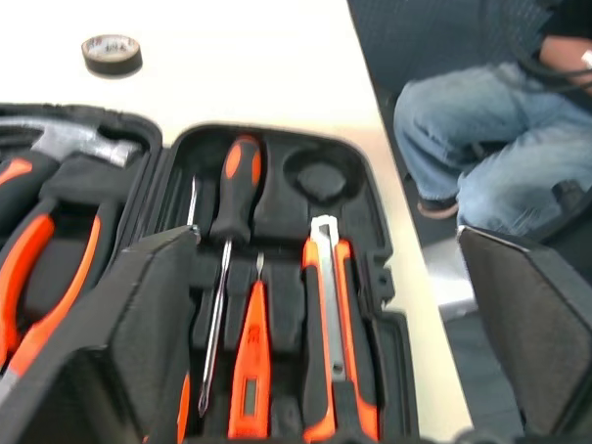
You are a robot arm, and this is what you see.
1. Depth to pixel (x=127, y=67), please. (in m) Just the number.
0.343
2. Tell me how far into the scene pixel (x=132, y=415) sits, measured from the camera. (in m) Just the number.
0.067
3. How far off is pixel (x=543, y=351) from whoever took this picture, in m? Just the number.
0.070
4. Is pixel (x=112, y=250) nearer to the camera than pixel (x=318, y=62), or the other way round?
pixel (x=112, y=250)
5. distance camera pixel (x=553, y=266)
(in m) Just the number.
0.072
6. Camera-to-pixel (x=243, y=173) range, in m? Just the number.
0.255
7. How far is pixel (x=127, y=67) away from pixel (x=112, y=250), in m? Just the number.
0.211
